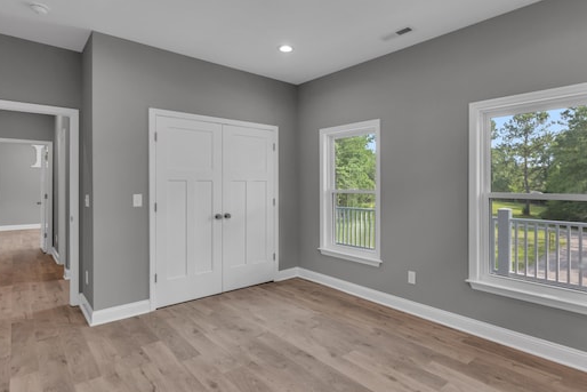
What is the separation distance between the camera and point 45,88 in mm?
3521

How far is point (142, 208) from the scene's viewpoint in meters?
3.54

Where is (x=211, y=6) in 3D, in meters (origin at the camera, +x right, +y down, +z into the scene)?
(-0.63, -1.48, 2.71)

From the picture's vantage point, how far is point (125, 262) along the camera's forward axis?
3.46 meters

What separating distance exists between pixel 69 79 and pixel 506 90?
162 inches

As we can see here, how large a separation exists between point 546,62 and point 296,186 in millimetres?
3128

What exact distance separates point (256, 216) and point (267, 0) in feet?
8.31

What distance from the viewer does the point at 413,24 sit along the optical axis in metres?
2.88

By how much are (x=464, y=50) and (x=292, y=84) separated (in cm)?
235

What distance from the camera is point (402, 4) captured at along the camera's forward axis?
8.41 ft

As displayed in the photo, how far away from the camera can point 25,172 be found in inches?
386

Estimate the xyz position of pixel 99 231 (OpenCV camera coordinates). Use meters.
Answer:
(-1.78, 0.32, 3.32)

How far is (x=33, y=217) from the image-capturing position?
9.99 metres

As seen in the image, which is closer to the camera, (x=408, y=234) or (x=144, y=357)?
(x=144, y=357)

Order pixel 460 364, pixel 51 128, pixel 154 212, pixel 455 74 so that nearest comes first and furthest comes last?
pixel 460 364, pixel 455 74, pixel 154 212, pixel 51 128

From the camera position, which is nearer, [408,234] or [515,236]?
[515,236]

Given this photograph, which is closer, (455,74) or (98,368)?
(98,368)

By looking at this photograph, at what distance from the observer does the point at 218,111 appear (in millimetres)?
4042

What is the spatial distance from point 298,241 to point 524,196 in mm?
2891

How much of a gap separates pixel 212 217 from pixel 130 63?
1774 mm

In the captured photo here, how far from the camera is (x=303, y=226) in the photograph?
4781 mm

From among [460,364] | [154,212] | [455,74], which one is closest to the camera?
[460,364]

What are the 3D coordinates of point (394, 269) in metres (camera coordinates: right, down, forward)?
(1.06, 0.76, 3.56)
